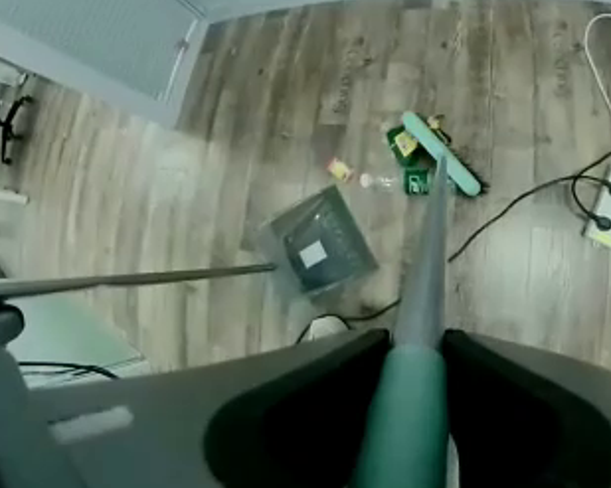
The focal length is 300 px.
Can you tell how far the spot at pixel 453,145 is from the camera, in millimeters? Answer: I'd estimate 627 mm.
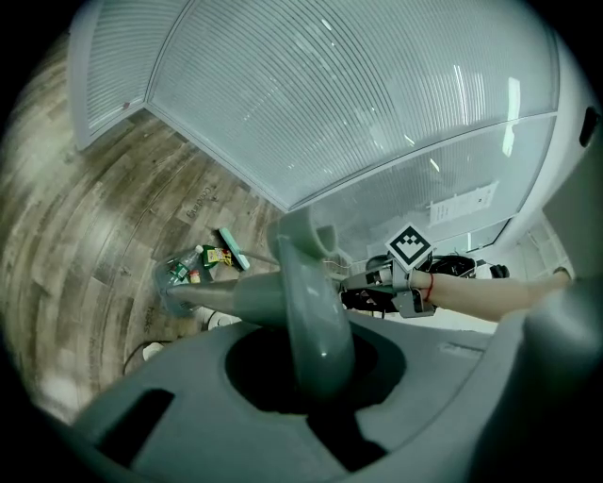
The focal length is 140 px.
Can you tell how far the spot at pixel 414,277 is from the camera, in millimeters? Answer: I'd estimate 204 mm.
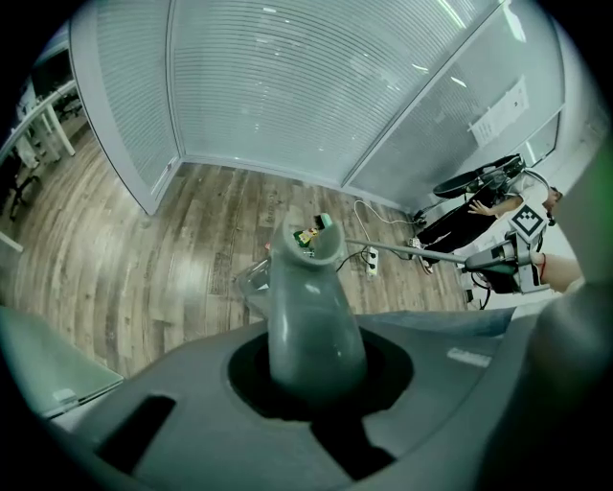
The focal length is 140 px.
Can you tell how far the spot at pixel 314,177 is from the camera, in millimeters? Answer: I'd estimate 1073 mm.
